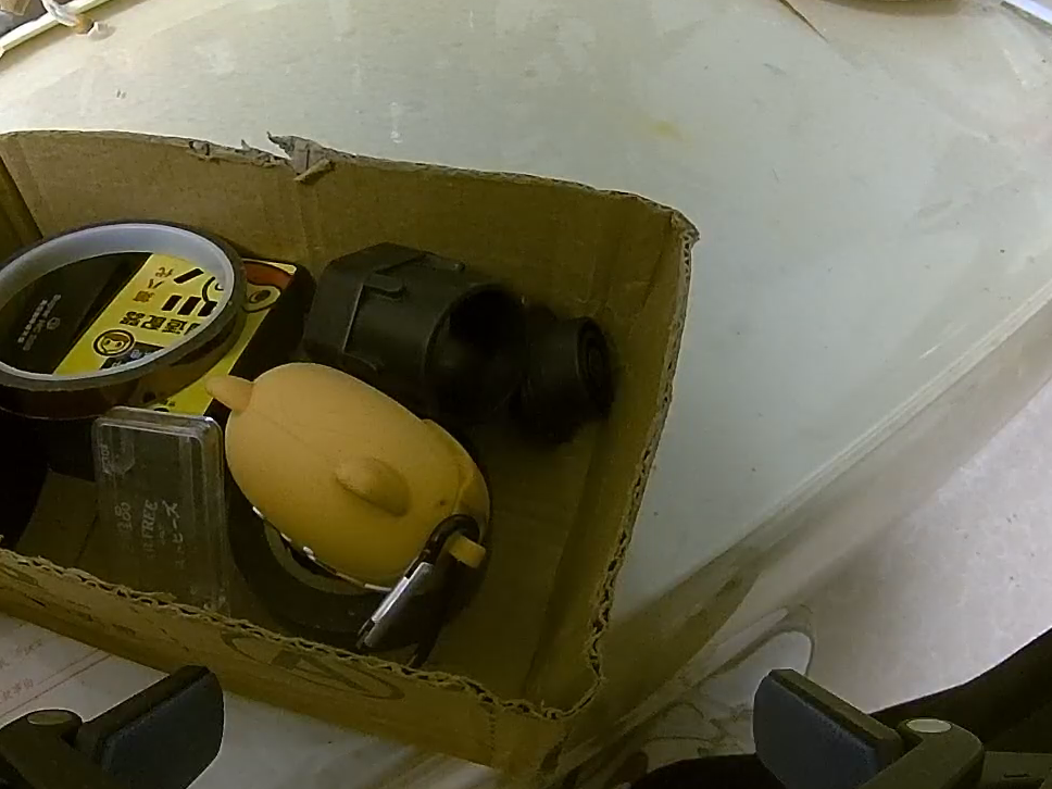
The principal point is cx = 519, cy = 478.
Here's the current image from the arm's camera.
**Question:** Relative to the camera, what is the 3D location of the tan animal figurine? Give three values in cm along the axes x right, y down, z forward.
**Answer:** (-3.4, -0.5, 16.9)

